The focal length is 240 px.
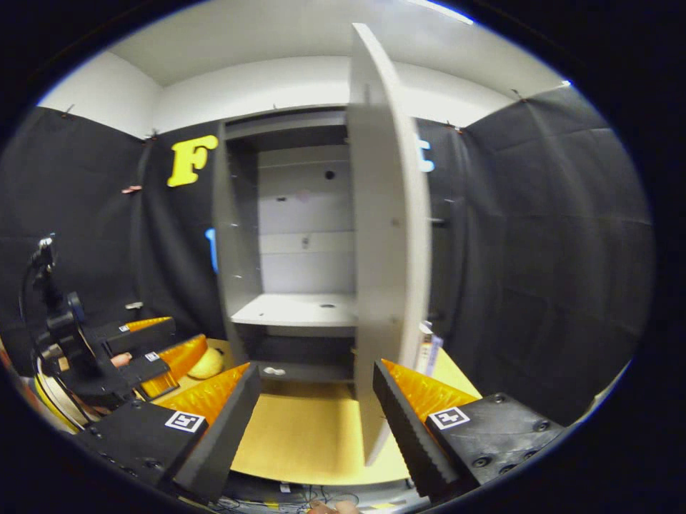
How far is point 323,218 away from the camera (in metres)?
0.786

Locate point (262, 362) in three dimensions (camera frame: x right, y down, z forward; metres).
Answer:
(-0.245, 0.380, 0.625)

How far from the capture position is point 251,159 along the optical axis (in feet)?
2.389

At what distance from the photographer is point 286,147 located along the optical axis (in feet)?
2.439

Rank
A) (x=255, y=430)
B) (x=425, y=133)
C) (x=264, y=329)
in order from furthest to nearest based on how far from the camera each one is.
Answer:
(x=425, y=133), (x=264, y=329), (x=255, y=430)

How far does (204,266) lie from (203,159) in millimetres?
666

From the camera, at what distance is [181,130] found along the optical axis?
3.146ft

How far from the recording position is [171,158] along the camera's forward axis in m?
0.950

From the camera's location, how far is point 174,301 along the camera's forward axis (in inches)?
37.49

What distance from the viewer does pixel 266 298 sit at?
0.727 meters

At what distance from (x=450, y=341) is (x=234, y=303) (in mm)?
1053

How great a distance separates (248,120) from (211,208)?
2.052ft

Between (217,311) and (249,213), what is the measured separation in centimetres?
60.2

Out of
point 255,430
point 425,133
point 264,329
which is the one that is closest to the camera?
point 255,430

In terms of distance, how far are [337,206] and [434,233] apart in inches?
23.90

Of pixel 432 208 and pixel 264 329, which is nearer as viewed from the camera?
pixel 264 329

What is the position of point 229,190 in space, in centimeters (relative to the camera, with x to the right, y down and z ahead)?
(-32.5, -22.2, 58.5)

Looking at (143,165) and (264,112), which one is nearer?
(264,112)

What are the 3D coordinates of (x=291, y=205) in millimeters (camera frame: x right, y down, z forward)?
(-178, -210, 783)

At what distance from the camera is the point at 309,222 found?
786mm

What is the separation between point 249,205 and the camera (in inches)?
28.14

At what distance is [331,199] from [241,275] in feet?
1.382

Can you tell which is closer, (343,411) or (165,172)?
(343,411)
